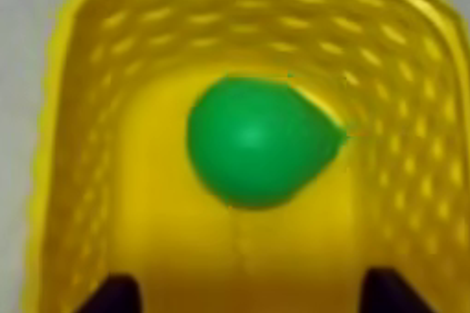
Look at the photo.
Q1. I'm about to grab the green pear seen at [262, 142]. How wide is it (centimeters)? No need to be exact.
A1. 7

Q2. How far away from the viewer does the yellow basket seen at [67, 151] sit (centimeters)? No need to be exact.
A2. 27

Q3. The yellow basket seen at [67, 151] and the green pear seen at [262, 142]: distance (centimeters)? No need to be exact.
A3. 10

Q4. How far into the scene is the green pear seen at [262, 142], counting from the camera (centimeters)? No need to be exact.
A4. 33

